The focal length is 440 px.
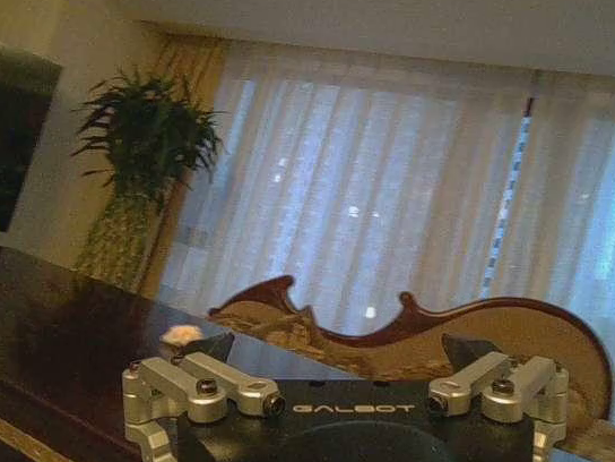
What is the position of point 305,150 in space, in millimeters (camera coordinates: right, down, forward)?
(-8, -510, 2804)

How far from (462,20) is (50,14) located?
7.304 ft

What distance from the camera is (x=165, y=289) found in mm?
2963

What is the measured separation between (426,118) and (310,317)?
1.483 metres

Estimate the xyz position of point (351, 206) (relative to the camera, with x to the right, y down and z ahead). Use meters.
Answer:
(0.262, -0.144, 2.636)

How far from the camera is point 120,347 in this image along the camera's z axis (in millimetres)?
483

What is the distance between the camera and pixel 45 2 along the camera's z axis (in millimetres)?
2529

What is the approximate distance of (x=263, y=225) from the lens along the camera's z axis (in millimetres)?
2806

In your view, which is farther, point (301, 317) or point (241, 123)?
point (241, 123)

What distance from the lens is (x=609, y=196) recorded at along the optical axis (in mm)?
2202

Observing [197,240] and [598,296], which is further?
[197,240]

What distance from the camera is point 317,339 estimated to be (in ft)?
5.414

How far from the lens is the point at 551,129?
235.3 cm

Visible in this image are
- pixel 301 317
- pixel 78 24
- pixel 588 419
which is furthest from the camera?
pixel 78 24

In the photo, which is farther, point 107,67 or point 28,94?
point 107,67

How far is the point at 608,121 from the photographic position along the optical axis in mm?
2263

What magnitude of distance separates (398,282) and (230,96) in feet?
5.640

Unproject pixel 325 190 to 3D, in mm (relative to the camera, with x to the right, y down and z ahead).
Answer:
(109, -244, 2709)

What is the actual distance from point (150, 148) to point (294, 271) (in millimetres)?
1061

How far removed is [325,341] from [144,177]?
126.9cm

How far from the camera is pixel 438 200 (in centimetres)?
247.2

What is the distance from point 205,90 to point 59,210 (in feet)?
4.002

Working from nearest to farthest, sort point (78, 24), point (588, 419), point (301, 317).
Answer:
1. point (588, 419)
2. point (301, 317)
3. point (78, 24)
